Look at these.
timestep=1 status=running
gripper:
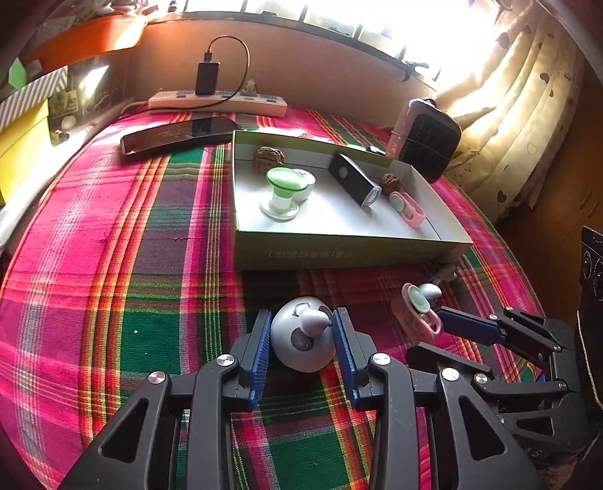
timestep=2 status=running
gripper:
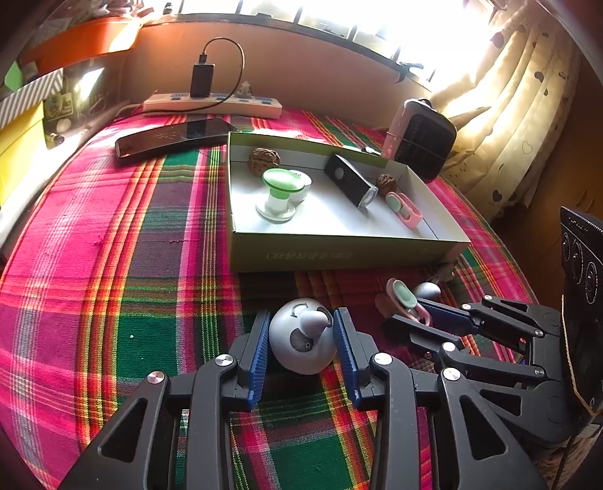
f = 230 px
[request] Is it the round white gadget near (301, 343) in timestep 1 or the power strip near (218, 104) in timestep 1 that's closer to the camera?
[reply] The round white gadget.
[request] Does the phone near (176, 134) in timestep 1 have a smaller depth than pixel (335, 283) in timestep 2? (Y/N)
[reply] N.
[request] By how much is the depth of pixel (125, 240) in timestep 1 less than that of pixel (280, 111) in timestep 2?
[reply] 22.9 centimeters.
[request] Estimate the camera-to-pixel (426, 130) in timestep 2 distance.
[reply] 28.5 centimeters.
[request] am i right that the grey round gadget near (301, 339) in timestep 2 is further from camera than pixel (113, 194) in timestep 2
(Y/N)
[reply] N.
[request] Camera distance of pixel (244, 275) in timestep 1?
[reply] 14.6 centimeters.
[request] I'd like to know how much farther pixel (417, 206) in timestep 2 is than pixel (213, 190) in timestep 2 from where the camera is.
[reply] 8.6 centimeters.
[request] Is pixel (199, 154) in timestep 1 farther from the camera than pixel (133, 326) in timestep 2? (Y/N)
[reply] Y.
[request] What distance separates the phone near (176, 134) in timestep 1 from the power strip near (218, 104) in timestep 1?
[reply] 14.7 centimeters.
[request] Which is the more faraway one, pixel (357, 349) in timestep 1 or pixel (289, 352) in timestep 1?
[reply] Pixel (289, 352) in timestep 1.
